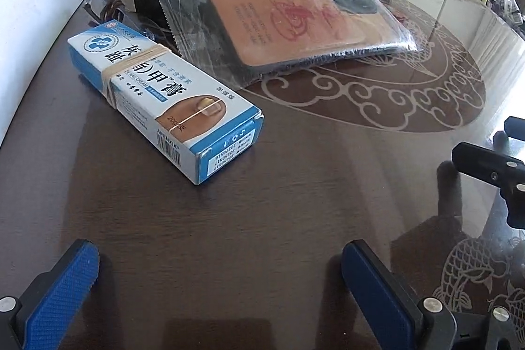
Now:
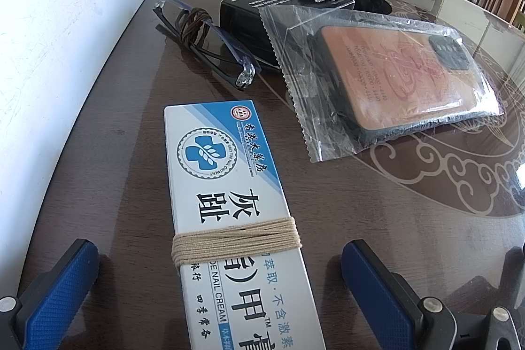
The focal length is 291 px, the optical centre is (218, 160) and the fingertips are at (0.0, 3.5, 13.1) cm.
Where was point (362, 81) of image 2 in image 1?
[247, 30]
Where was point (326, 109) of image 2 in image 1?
[214, 57]
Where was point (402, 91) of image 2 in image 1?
[290, 34]
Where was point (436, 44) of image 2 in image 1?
out of view
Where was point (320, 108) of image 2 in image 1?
[207, 57]
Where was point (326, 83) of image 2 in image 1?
[216, 38]
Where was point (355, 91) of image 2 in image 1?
[239, 39]
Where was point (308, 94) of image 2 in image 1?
[195, 47]
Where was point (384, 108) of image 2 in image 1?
[269, 48]
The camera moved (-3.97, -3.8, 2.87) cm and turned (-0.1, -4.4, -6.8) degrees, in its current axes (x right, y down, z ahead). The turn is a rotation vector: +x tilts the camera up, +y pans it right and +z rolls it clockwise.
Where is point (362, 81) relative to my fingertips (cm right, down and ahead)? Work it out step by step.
Match in image 1: (247, 30)
Lens distortion: too large to triangulate
Depth ≈ 15.0 cm
Right of the camera ≈ 8.4 cm
Down from the camera ≈ -4.6 cm
Offset = (right, down, depth) − fingertips = (8.4, -4.6, 15.0) − (0.0, 3.5, 13.1) = (8.4, -8.1, 1.9) cm
Between the fingers? no
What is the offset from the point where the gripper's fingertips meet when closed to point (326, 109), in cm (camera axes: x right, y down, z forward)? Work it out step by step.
Match in image 1: (214, 57)
Lens distortion: too large to triangulate
Depth ≈ 14.6 cm
Right of the camera ≈ 5.8 cm
Down from the camera ≈ -2.7 cm
Offset = (right, down, depth) − fingertips = (5.8, -2.7, 14.6) − (0.0, 3.5, 13.1) = (5.8, -6.2, 1.5) cm
Between the fingers? no
